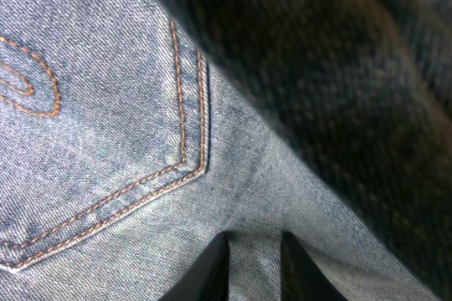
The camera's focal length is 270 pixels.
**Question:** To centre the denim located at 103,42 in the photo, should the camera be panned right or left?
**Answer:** Left.

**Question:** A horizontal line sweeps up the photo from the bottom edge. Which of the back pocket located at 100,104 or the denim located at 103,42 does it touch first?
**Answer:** The back pocket.

